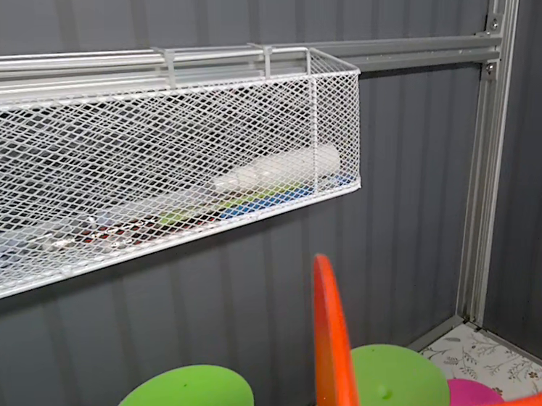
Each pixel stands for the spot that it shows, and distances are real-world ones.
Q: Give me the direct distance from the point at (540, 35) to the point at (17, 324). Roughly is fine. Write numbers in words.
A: seven hundred twenty-eight millimetres
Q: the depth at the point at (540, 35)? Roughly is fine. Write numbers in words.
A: six hundred seventy-two millimetres
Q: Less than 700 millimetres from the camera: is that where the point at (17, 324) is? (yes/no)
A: yes
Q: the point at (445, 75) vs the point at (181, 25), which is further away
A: the point at (445, 75)
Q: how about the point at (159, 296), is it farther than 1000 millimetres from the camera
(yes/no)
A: no
